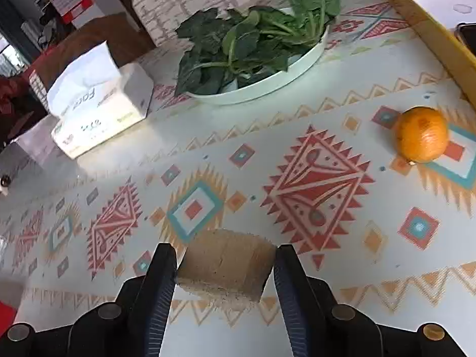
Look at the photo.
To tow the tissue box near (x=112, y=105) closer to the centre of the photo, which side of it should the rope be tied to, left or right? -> right
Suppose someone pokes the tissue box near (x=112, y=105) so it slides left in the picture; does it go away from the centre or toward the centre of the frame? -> away from the centre
